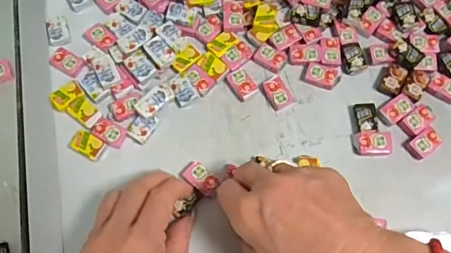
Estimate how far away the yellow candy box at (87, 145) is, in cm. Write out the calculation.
Endpoints: (72, 136), (102, 153)
Real span ≈ 2.7 cm
Span in the image = sqrt((102 - 72)^2 + (153 - 136)^2) = 34 px
Focal length ≈ 450 px
Depth = focal length * real span / span in the image = 450 * 2.7 / 34 = 35.7 cm
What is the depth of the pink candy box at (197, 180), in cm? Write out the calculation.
Endpoints: (185, 166), (214, 191)
Real span ≈ 3.0 cm
Span in the image = sqrt((214 - 185)^2 + (191 - 166)^2) = 38 px
Depth = focal length * real span / span in the image = 450 * 3.0 / 38 = 35.5 cm
